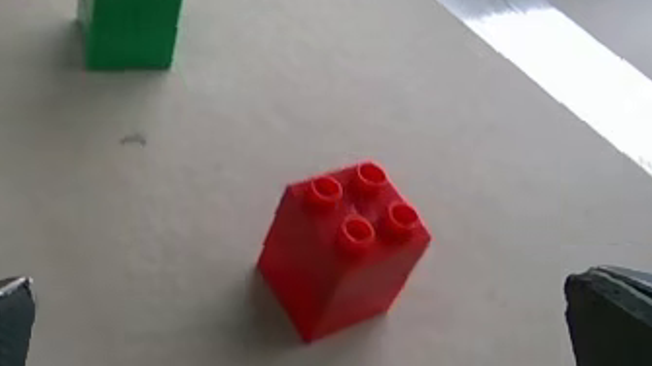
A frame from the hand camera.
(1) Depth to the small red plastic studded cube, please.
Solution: Roughly 7.7 in from the viewpoint.
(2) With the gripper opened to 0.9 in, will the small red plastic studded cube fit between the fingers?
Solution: nope
